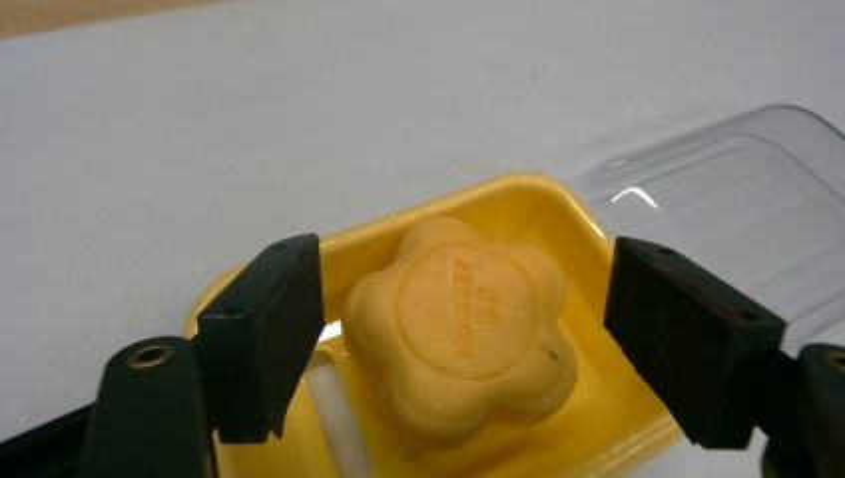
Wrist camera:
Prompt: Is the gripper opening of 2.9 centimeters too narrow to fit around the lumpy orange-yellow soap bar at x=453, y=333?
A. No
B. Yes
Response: B

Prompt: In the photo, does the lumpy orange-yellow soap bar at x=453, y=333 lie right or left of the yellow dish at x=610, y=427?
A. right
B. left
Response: B

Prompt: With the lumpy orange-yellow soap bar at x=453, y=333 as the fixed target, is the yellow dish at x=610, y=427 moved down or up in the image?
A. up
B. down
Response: A

